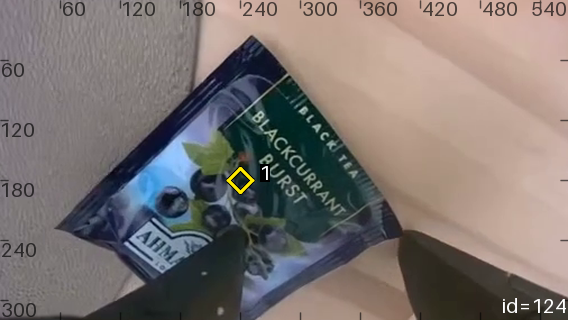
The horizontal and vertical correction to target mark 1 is 2.5 centimetres to the left and 2.1 centimetres up.
